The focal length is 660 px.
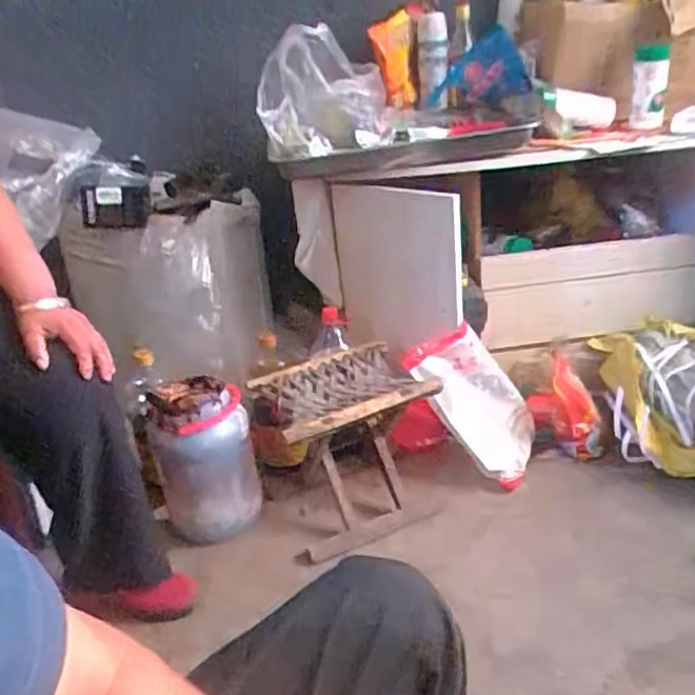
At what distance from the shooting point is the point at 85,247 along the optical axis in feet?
4.368

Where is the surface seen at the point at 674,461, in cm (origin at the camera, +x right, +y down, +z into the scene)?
(58.7, 20.5, 118.2)

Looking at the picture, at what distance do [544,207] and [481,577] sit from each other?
0.769 metres

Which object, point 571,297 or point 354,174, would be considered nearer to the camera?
point 354,174

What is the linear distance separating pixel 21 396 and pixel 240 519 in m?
0.429

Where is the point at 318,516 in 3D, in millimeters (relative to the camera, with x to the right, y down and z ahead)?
(-52, 306, 1194)

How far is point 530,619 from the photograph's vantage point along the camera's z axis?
957 millimetres

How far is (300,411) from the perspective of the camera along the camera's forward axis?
109.1 centimetres

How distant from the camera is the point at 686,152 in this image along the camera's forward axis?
1254 mm

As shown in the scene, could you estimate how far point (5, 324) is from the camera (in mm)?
875

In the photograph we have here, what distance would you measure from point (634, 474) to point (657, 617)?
330mm

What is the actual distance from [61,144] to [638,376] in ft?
3.766

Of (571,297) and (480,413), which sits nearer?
(480,413)

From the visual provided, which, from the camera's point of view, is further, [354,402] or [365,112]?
[365,112]

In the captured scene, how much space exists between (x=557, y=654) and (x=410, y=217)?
2.429 ft

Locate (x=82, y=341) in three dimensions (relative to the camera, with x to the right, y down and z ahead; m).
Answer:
(-0.347, -0.008, 0.864)

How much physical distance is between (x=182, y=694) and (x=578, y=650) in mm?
758

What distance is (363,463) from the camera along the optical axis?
4.065ft

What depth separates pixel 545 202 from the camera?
1.354 m

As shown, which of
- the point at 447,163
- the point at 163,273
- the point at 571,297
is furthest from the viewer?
the point at 571,297

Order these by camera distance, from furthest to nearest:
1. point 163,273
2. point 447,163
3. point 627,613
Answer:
1. point 163,273
2. point 447,163
3. point 627,613

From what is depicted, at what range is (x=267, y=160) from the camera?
125.3cm

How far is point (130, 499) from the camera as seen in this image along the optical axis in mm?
946
